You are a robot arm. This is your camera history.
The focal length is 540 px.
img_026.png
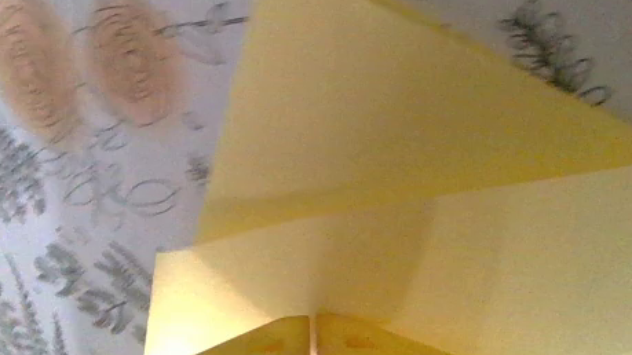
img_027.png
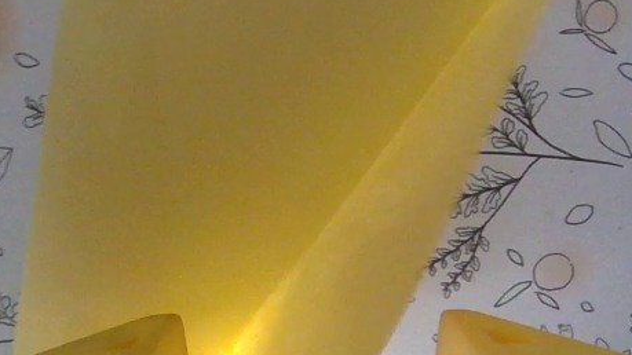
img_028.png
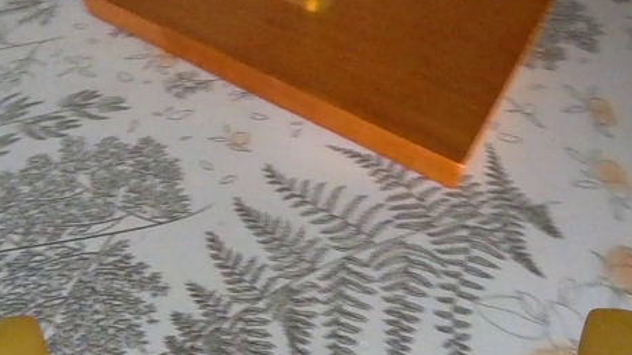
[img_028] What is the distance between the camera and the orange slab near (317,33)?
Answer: It's about 25.3 centimeters away.
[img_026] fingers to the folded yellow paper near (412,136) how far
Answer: The folded yellow paper near (412,136) is 4.1 centimeters away.
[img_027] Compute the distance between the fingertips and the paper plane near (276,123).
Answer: Looks like 4.1 centimeters.
